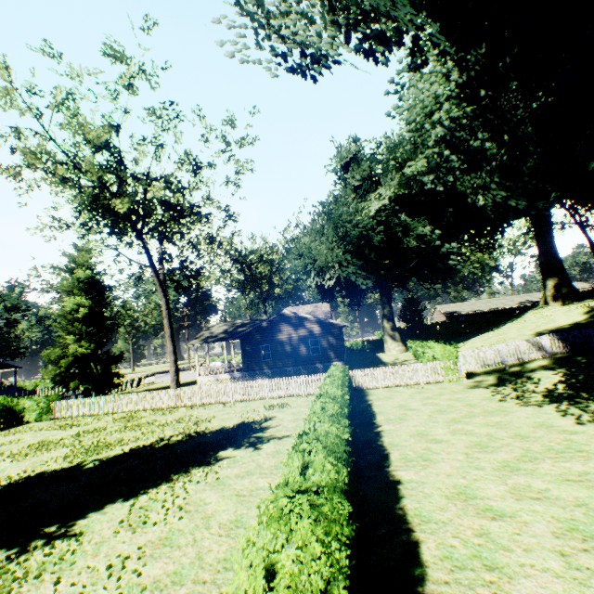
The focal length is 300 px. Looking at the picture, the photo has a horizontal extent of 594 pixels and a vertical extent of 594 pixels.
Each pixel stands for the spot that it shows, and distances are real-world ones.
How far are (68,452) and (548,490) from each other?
17963 mm

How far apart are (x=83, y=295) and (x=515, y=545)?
3480cm

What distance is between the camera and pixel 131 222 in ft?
71.7

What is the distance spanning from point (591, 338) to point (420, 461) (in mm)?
16278

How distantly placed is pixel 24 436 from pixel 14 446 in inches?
103

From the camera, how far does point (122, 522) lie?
737 cm

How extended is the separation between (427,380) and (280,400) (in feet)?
30.7

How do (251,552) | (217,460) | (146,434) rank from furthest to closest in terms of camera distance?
1. (146,434)
2. (217,460)
3. (251,552)

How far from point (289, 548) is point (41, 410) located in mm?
28008

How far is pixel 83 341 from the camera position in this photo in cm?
2802

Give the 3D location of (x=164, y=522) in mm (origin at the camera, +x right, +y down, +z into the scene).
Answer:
(-3176, 5428, 7133)

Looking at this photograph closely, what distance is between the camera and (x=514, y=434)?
962cm

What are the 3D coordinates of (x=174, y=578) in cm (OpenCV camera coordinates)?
(-221, 507, 535)

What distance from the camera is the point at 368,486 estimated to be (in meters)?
7.61

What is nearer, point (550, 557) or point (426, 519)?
point (550, 557)

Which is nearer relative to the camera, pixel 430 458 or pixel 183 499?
pixel 183 499

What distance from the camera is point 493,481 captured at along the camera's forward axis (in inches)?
282

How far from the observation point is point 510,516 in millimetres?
5859

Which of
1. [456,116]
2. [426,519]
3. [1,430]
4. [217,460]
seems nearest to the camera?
[426,519]

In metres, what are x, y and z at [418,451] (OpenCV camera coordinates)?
(3.79, 4.83, 9.29)

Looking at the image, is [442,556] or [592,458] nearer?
[442,556]

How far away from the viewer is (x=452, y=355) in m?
18.3

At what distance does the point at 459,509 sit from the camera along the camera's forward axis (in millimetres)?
6277
